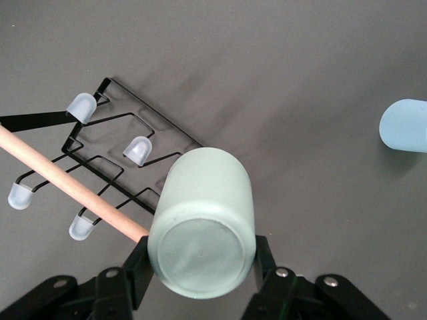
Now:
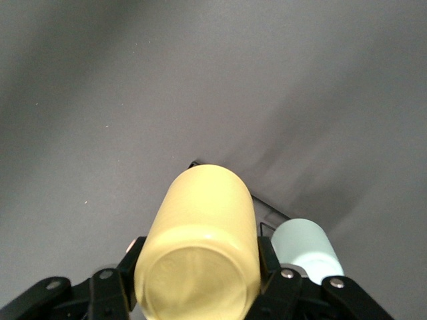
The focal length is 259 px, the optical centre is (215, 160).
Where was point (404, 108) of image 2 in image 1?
[341, 41]
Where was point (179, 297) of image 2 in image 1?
moved
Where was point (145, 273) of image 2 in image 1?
moved
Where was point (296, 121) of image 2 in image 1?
[225, 42]
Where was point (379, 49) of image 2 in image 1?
out of view
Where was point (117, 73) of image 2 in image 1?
out of view
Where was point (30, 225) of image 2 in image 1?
out of view
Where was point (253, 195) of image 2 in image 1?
[172, 123]
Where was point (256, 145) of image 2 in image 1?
[180, 66]
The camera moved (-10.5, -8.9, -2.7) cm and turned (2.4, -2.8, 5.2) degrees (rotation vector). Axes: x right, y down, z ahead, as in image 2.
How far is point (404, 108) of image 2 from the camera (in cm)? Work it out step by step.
Same point in image 1: (341, 41)
Lens distortion: small
With the camera's turn undone = (341, 41) rotated by (-2.4, 2.8, -5.2) degrees = (343, 40)
Shift in y = 40 − 108 = -68 px
Pixels from centre = 40 − 160 = -120 px
Depth = (focal length × move down − pixels from centre × move ahead) / shift = (259 × (-8.9) − (-120) × (-2.7)) / (-68) = (-2305.1 − 324) / (-68) = -2629.1 / (-68) = 38.7 cm
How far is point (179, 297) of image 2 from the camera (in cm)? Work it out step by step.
Same point in image 1: it moved, so can't triangulate
Depth by eye ≈ 11.6 cm
